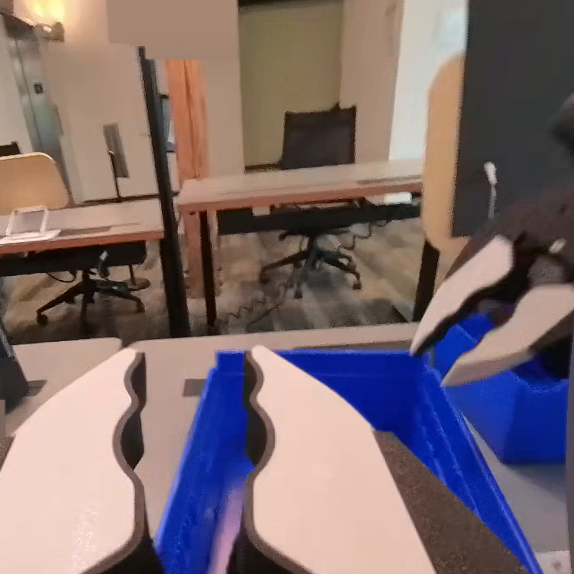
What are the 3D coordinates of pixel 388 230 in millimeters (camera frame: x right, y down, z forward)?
(823, -419, 4439)

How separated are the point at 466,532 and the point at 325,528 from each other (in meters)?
0.02

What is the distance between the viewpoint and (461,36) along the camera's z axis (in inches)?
184.92

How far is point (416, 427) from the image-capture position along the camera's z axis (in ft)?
1.55

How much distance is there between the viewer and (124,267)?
3.59 m

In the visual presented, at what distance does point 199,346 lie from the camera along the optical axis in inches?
29.45

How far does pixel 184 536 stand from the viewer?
0.955 ft

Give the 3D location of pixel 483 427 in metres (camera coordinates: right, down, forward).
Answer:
(0.207, 0.158, 0.526)

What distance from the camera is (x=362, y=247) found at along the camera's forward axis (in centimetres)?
403.2

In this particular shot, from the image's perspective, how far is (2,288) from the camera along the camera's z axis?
8.252ft

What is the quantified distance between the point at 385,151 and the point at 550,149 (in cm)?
442.8

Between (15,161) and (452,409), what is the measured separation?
6.046ft

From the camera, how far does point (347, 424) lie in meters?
0.10

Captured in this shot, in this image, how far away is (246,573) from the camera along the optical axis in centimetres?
6.8

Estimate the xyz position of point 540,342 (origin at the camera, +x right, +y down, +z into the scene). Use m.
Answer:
(0.149, 0.039, 0.314)
